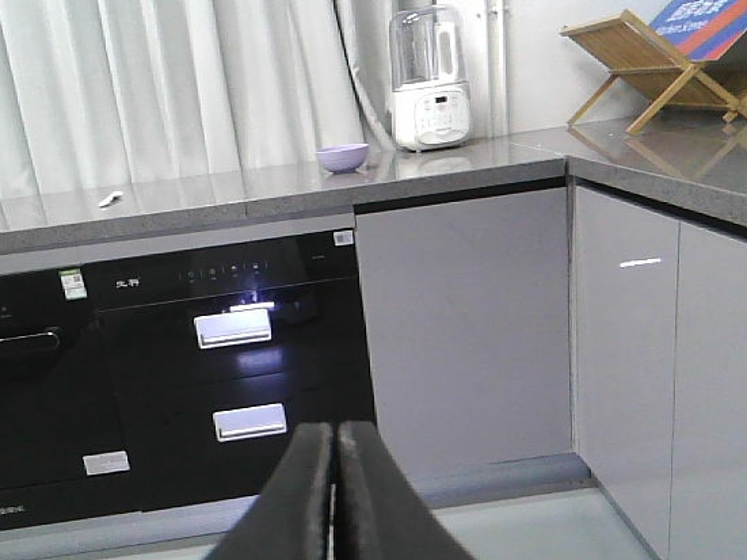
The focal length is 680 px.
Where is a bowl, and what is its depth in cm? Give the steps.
Location: (340, 159)
Endpoints: (318, 163), (368, 155)
Size in pixels = sqrt((368 - 318)^2 + (163 - 155)^2) = 51 px
True size: about 12.0 cm
Distance from the camera = focal length * true size / size in pixels = 680 * 12.0 / 51 = 160.0 cm
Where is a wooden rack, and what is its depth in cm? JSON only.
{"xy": [656, 69], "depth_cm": 162.3}
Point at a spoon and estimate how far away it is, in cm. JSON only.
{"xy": [111, 200], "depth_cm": 167.0}
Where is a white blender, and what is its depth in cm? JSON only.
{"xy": [431, 82], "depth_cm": 181.8}
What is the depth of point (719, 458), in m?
1.013
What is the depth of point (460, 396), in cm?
160.5
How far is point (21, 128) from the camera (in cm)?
197.8
